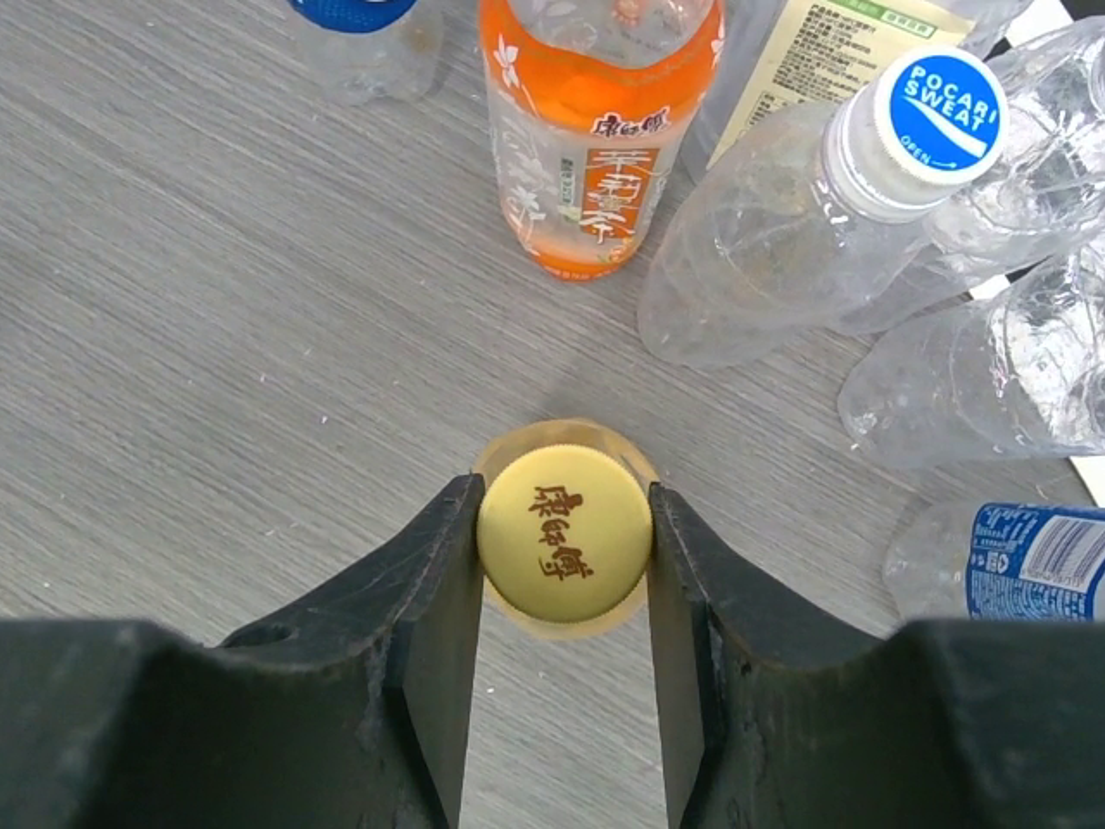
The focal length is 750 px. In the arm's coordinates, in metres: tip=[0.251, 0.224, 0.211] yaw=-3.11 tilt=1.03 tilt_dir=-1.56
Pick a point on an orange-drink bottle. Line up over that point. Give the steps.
Orange-drink bottle: pixel (599, 64)
Where the gripper would land: (565, 501)
Error right in the picture ≈ 0.008 m
Error up in the picture ≈ 0.108 m
Picture right, in the arm's axes = (cos(yaw), sin(yaw)) = (cos(-3.11), sin(-3.11)) = (-1.000, -0.032)
Picture up, in the arm's axes = (-sin(yaw), cos(yaw)) = (0.032, -1.000)
Move = error right × picture right + error up × picture up = 0.008 × (-1.000, -0.032) + 0.108 × (0.032, -1.000) = (-0.005, -0.108) m
Target = tip + move = (0.251, 0.224) + (-0.005, -0.108) = (0.246, 0.116) m
Distance to move = √((-0.005)² + (-0.108)²) = 0.108 m
Lined up to begin with (within 0.02 m)? 0.108 ≥ 0.02, so no
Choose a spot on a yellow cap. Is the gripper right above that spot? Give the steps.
Yellow cap: pixel (563, 527)
Where the gripper would land: (565, 501)
Error right in the picture ≈ 0.000 m
Error up in the picture ≈ -0.005 m
Picture right, in the arm's axes = (cos(yaw), sin(yaw)) = (cos(-3.11), sin(-3.11)) = (-1.000, -0.032)
Picture up, in the arm's axes = (-sin(yaw), cos(yaw)) = (0.032, -1.000)
Move = error right × picture right + error up × picture up = 0.000 × (-1.000, -0.032) + (-0.005) × (0.032, -1.000) = (0.000, 0.005) m
Target = tip + move = (0.251, 0.224) + (0.000, 0.005) = (0.251, 0.229) m
Distance to move = √(0.000² + 0.005²) = 0.005 m
Lined up (within 0.02 m)? 0.005 < 0.02, so yes
